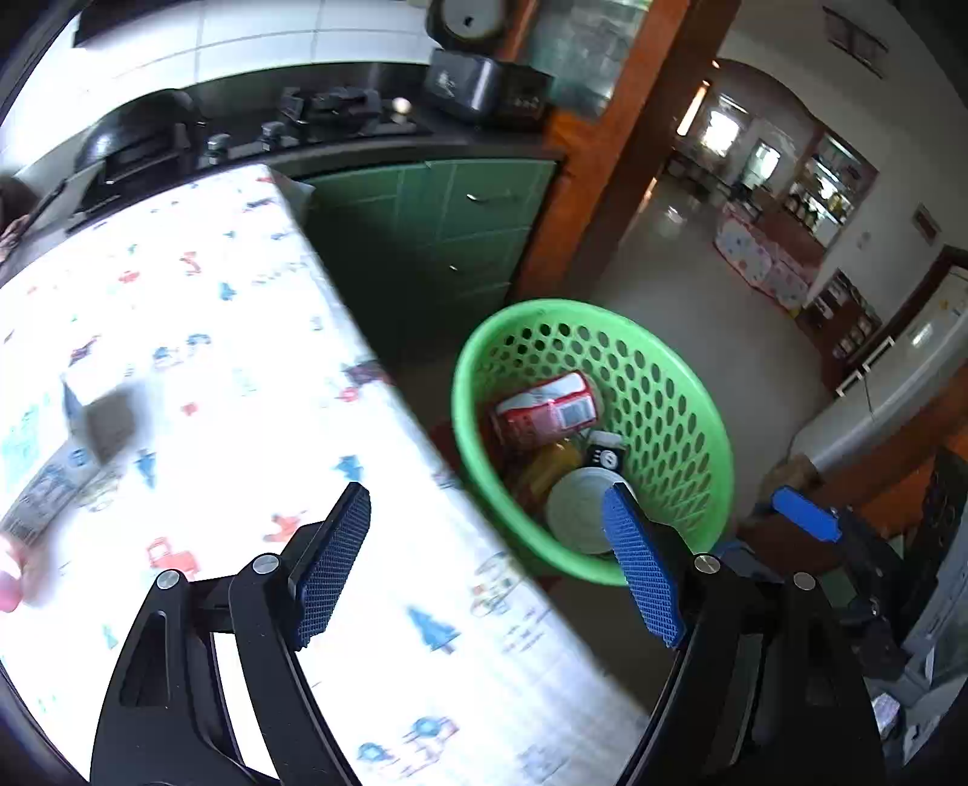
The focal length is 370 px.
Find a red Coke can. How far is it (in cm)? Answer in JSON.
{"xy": [545, 412], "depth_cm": 37.8}
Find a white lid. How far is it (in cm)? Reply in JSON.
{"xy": [575, 508], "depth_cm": 37.5}
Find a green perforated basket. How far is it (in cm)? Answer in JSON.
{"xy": [678, 387], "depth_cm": 36.3}
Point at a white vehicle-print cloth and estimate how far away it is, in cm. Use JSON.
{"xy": [230, 339], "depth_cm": 22.0}
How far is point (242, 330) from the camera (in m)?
0.228
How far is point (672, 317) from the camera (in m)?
1.942
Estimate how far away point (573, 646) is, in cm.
16.4
